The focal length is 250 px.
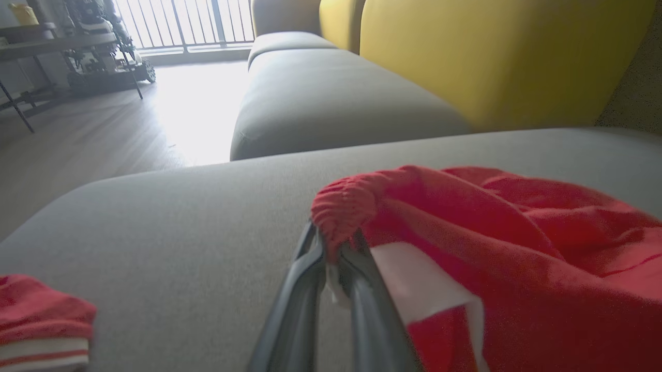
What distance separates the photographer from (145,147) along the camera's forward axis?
4.101 feet

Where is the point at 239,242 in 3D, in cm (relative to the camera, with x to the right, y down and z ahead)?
(-8.1, 4.1, 22.2)

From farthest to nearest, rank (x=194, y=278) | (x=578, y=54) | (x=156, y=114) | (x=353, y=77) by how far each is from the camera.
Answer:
(x=156, y=114) → (x=353, y=77) → (x=578, y=54) → (x=194, y=278)

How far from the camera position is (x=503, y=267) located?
0.13 metres

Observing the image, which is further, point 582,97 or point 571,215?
point 582,97

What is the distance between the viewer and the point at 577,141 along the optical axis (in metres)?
0.39

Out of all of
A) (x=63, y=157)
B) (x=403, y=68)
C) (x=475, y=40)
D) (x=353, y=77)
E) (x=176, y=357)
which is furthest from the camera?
(x=63, y=157)

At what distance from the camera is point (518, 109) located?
55.0 cm

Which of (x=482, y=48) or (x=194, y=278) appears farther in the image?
(x=482, y=48)

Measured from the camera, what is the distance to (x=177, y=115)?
1605 millimetres

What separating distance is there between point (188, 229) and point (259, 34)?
2.67 meters

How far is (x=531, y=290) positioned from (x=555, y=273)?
0.051 ft

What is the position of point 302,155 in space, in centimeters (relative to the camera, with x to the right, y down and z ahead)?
(-4.3, -6.1, 37.7)

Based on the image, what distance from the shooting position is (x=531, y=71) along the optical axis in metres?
0.50

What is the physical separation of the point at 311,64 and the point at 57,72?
260.8 cm

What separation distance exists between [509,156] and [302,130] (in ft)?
1.20

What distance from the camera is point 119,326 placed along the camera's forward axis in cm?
16.4

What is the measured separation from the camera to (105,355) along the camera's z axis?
0.15 m

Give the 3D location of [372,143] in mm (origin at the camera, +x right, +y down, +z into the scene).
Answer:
(89, -116, 551)

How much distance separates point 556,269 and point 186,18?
4.10m

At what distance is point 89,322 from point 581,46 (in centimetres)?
83.1

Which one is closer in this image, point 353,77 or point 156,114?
point 353,77

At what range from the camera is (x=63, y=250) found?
22.8cm
